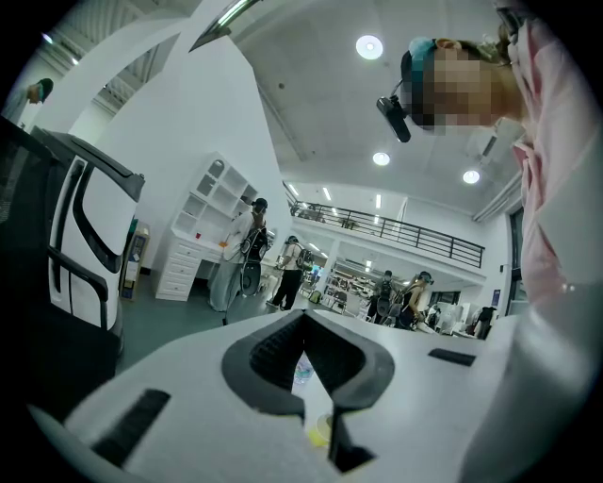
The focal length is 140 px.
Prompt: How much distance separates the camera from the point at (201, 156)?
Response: Somewhere near 1483 mm.

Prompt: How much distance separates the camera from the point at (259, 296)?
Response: Somewhere near 2876 mm.

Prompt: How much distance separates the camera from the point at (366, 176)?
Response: Somewhere near 5115 mm.

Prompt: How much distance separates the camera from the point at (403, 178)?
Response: Somewhere near 4474 mm.

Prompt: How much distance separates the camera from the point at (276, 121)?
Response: Somewhere near 4614 mm.

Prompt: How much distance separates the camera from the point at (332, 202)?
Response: Somewhere near 6720 mm.

